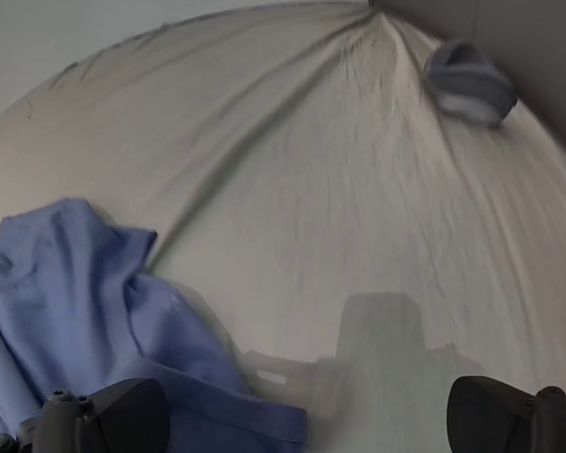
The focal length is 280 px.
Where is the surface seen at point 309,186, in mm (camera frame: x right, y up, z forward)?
(23, 35, 246)

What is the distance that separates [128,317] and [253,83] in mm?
358

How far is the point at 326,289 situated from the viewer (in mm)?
187

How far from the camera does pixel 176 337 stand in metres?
0.16

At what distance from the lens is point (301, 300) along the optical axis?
0.605 feet

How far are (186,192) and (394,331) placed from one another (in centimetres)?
21.9

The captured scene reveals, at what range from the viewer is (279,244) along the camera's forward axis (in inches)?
8.41

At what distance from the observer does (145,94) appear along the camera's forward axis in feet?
1.48

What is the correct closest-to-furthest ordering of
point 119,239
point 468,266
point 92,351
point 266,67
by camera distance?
point 92,351 < point 468,266 < point 119,239 < point 266,67

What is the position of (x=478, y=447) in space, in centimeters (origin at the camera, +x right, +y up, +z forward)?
(5.8, -6.6, 5.2)

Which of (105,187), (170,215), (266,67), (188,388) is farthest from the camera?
(266,67)

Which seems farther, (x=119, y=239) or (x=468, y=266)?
(x=119, y=239)

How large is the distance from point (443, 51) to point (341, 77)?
16.4 cm

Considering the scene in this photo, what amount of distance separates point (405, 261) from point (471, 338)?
7.4 cm

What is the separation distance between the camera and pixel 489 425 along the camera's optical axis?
0.05 metres

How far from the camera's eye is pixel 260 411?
0.12 meters

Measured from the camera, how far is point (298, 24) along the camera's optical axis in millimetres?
605

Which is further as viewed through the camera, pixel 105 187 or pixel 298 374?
pixel 105 187

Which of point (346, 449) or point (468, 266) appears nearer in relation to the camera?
point (346, 449)

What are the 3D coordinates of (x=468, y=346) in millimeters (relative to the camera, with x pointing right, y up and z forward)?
(122, -78, 145)

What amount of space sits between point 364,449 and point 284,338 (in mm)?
87

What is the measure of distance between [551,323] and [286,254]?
8.73 inches

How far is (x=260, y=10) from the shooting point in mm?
806
